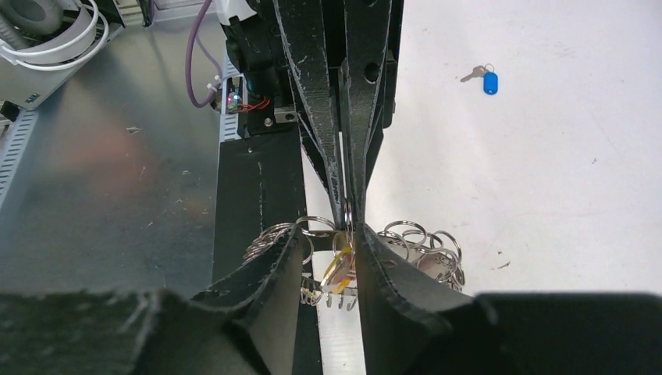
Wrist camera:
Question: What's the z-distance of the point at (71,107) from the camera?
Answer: around 23.7 inches

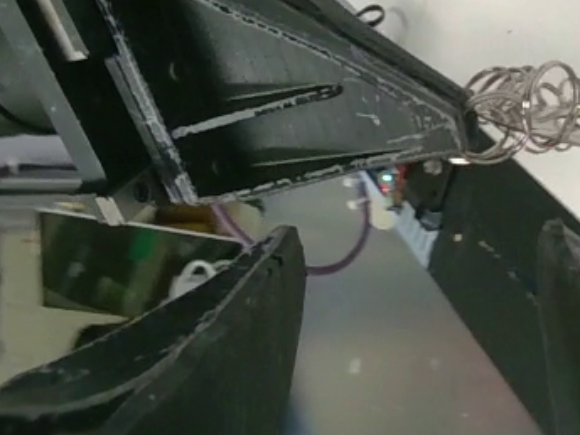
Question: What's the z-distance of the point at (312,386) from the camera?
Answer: around 30.4 inches

